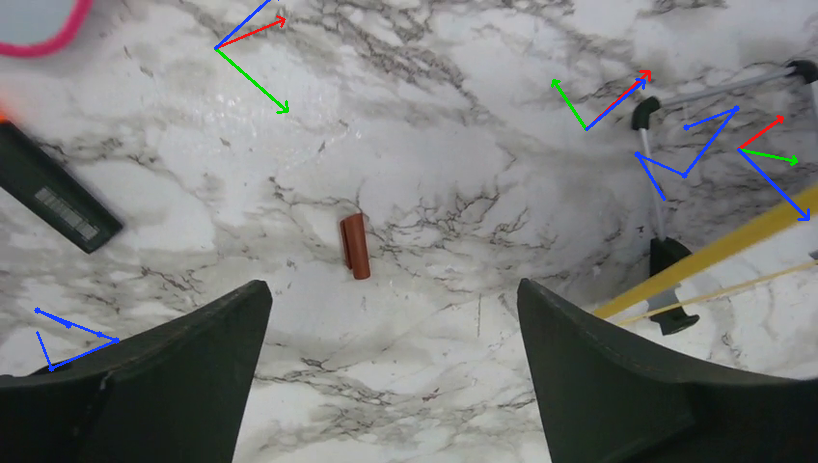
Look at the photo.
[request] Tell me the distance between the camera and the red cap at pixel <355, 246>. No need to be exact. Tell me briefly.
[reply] Close to 26cm.
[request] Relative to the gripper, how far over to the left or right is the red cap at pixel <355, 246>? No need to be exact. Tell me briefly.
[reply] About 3cm left, I think.
